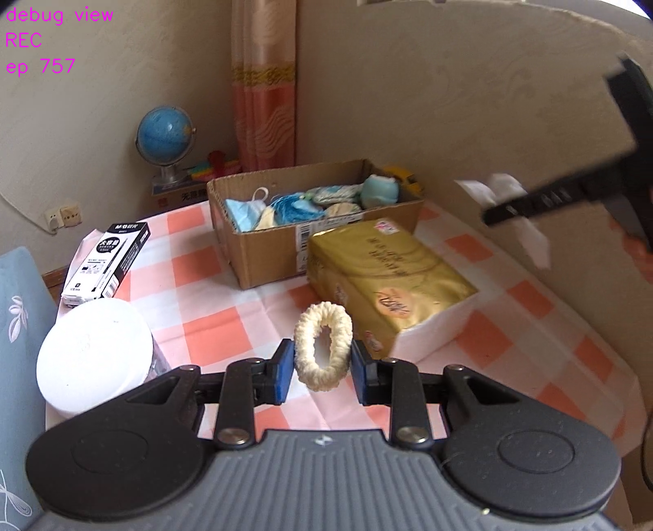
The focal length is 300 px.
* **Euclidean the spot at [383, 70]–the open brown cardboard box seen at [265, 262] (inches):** 17.9
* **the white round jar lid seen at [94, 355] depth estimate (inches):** 6.0
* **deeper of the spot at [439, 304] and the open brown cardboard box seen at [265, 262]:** open brown cardboard box seen at [265, 262]
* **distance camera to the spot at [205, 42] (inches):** 32.8
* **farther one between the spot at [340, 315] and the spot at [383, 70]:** spot at [383, 70]
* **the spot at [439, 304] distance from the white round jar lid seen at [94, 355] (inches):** 9.7
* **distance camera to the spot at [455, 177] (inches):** 17.1
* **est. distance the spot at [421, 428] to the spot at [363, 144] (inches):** 25.2
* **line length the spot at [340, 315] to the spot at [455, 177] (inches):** 15.1
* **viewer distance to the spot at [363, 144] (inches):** 24.2
